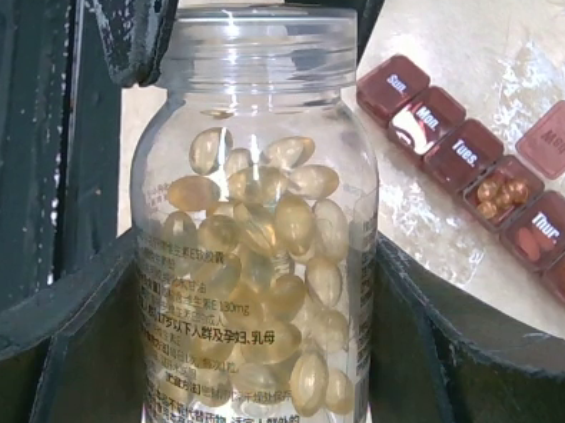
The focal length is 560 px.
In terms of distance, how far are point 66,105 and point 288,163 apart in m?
0.326

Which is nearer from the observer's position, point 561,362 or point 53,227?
point 561,362

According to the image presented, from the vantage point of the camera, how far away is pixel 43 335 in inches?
3.01

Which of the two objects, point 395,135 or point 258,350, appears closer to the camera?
point 258,350

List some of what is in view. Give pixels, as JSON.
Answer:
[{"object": "clear pill bottle", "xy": [255, 276]}]

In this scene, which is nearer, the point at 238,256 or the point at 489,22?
the point at 238,256

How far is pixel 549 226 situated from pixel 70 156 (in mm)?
296

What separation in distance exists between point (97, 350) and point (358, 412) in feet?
0.182

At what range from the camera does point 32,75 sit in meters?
0.385

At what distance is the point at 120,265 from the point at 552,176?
10.38 inches

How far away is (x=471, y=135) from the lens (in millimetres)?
316

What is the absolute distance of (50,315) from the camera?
85 millimetres

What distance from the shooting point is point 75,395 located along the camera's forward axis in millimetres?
78

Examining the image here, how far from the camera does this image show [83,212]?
14.25 inches

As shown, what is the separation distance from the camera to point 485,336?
0.080 meters

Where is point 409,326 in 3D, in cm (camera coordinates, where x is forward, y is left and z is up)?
(9.5, -2.1, -1.9)

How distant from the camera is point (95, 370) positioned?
0.087 meters

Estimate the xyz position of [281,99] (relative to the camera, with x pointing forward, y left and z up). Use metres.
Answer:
(0.098, 0.000, 0.020)
